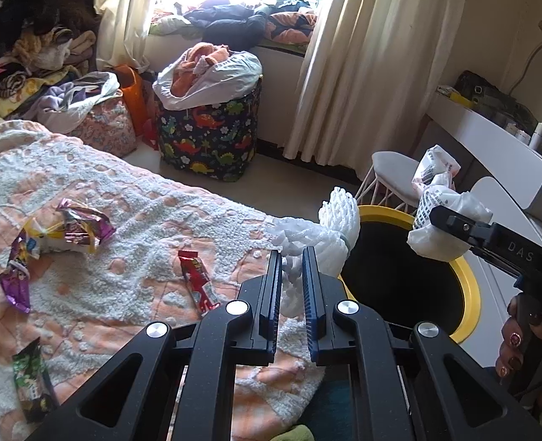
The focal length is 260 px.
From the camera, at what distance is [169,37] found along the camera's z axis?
3.982ft

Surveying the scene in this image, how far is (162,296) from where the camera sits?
0.795 ft

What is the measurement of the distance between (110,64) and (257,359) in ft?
5.866

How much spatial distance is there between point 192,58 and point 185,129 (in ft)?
1.084

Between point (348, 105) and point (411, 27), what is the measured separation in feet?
1.729

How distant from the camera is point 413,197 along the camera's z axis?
2.272ft

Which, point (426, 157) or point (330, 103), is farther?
point (330, 103)

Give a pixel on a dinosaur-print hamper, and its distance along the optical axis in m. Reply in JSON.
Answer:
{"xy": [210, 132], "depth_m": 1.057}

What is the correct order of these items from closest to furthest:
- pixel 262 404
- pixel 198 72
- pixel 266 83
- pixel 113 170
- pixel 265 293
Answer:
pixel 265 293 < pixel 262 404 < pixel 113 170 < pixel 198 72 < pixel 266 83

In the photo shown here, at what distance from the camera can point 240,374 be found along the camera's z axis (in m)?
0.202

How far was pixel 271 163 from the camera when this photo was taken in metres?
1.489

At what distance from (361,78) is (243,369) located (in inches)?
49.75

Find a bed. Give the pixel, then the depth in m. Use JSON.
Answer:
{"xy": [92, 233], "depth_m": 0.248}

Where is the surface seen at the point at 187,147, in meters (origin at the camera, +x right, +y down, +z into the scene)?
(-0.392, -0.333, 1.124)

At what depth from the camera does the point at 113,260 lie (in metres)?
0.250

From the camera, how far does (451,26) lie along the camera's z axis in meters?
0.740

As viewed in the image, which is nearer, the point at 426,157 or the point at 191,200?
the point at 426,157

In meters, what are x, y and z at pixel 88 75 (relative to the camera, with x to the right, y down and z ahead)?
(-1.069, -0.785, 1.025)

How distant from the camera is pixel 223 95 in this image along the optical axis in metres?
0.950
